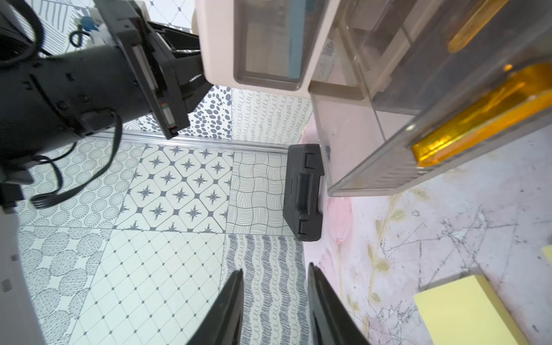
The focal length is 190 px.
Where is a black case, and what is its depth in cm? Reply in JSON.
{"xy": [303, 169], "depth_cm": 47.4}
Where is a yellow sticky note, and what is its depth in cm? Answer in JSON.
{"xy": [464, 313], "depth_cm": 17.2}
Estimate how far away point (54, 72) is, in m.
0.132
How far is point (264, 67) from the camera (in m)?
0.174
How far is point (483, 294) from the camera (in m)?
0.160
